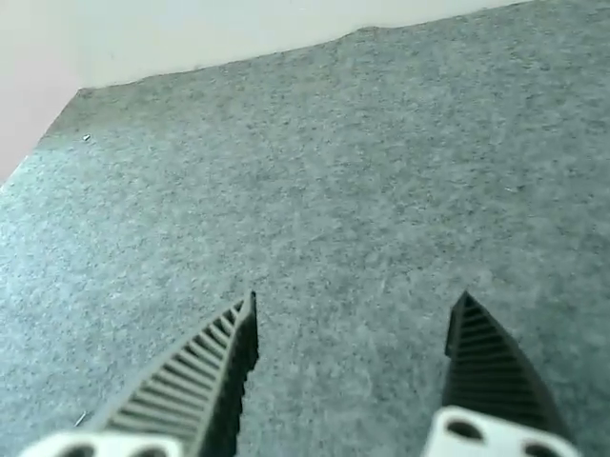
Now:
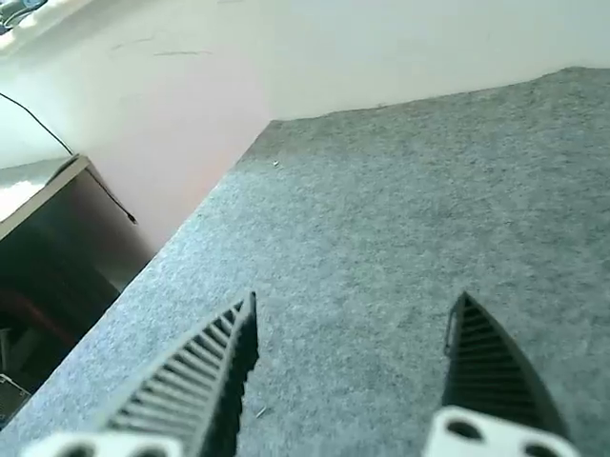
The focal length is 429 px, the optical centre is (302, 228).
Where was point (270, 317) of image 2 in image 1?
[86, 312]
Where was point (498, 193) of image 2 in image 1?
[309, 152]
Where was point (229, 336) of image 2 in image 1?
on the gripper
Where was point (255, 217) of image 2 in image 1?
[66, 201]
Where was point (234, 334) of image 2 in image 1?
on the gripper
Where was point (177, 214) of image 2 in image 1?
out of view
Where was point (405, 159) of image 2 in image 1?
[224, 124]
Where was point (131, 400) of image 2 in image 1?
on the gripper
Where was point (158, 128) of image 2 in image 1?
out of view
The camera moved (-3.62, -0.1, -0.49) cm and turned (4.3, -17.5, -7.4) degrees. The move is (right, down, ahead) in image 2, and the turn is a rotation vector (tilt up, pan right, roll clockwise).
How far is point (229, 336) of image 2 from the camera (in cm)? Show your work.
In image 1: it moves with the camera, so can't triangulate
Estimated depth ~ 10.5 cm
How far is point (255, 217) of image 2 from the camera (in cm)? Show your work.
In image 1: (66, 201)
Lens distortion: small
With the camera's turn undone = (66, 201) rotated by (-4.3, 17.5, 7.4) degrees = (219, 216)
Shift in x = 219 - 255 = -36 px
Pixels from centre = 219 - 302 = -83 px
Depth = (focal length * move right - pixels from centre * move ahead) / shift = (429 * (-3.62) - (-83) * (-0.49)) / (-36) = (-1552.98 - 40.67) / (-36) = -1593.65 / (-36) = 44.3 cm
